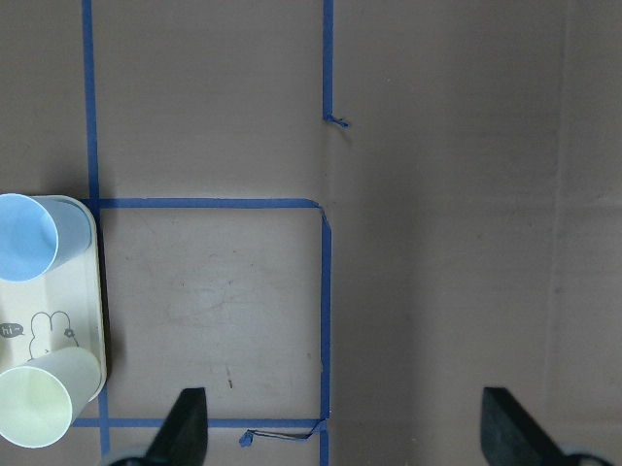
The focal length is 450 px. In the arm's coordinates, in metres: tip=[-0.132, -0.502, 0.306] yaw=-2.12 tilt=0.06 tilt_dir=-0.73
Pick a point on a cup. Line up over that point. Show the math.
Cup: pixel (46, 390)
Where the gripper would land: (324, 274)
Offset right in the picture ≈ -0.293 m
Offset up in the picture ≈ -0.116 m
Picture right, in the arm's axes = (cos(yaw), sin(yaw)) = (cos(-2.12), sin(-2.12)) = (-0.522, -0.853)
Picture up, in the arm's axes = (-sin(yaw), cos(yaw)) = (0.853, -0.522)
Move = offset right * picture right + offset up * picture up = -0.293 * (-0.522, -0.853) + (-0.116) * (0.853, -0.522) = (0.054, 0.310) m
Target = tip + move = (-0.132, -0.502) + (0.054, 0.310) = (-0.078, -0.192) m
Distance to move = sqrt(0.054^2 + 0.310^2) = 0.315 m
Lined up before the move (within 0.02 m)? 0.315 >= 0.02, so no
